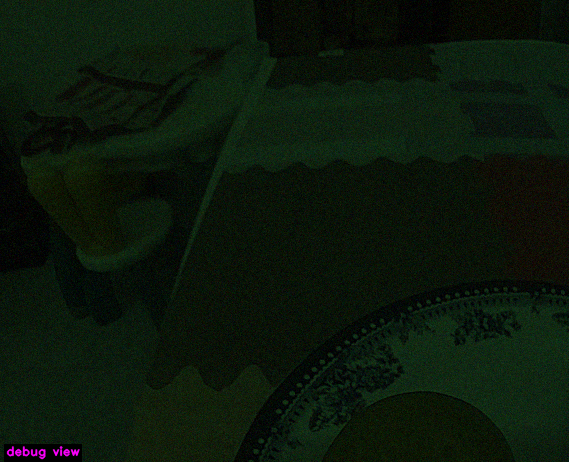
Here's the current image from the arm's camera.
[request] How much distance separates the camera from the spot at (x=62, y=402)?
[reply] 45.4 inches, roughly.
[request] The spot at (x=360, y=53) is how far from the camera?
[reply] 20.6 inches.
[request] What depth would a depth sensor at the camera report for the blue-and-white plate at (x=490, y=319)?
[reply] About 7.5 inches from the camera.
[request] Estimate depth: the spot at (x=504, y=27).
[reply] Roughly 41.3 inches from the viewpoint.
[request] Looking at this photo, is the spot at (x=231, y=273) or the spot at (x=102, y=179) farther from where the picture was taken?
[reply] The spot at (x=102, y=179), by depth.
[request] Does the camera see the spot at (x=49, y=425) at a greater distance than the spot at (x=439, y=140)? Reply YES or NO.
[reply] YES
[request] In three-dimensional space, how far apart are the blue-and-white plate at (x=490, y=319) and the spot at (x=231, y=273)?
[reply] Around 5.1 inches.
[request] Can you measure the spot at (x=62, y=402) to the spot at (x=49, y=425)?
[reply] That's roughly 2.7 inches.
